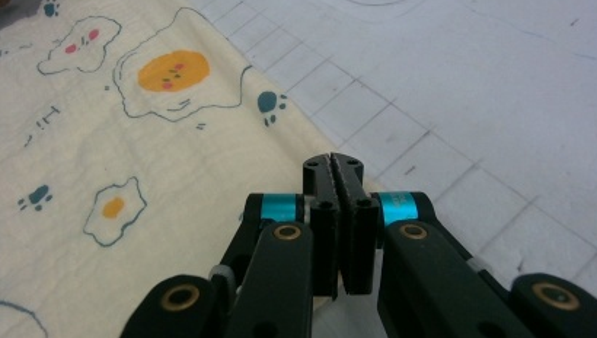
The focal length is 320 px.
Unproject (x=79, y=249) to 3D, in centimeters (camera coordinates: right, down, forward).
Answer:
(-9.3, 3.4, 13.3)

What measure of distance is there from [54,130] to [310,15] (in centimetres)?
15.6

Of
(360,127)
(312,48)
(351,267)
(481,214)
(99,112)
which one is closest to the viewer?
(351,267)

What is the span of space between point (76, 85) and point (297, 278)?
20.5 cm

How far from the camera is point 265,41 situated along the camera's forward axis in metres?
0.163

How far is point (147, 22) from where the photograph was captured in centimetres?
20.2

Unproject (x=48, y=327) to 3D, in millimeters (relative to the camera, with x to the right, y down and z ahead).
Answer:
(-96, 61, 120)

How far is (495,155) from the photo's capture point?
106mm

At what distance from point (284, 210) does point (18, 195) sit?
16.1cm

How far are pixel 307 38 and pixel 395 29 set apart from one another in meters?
0.041

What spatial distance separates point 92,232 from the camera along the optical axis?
0.135 metres

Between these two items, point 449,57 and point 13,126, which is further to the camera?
point 13,126

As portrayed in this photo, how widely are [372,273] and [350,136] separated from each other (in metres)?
0.060

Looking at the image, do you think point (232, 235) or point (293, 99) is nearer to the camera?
point (232, 235)

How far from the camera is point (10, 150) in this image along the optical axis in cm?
17.8

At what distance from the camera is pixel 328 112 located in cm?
13.2

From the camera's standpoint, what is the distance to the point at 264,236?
0.067 m

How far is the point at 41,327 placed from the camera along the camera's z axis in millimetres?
121

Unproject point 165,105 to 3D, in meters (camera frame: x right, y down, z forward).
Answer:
(-0.068, -0.032, 0.160)

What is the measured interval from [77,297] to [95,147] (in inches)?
2.92

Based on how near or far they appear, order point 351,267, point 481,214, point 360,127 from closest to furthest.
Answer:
point 351,267
point 481,214
point 360,127

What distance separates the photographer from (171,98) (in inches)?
6.35

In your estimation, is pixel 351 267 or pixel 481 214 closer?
pixel 351 267
